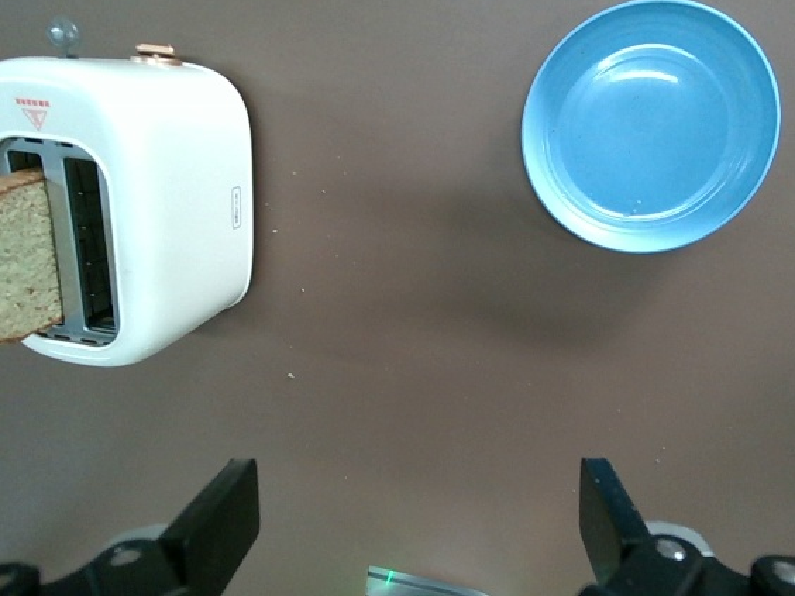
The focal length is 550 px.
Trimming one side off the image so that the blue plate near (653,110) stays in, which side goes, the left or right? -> left
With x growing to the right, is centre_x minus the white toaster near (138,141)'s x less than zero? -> no
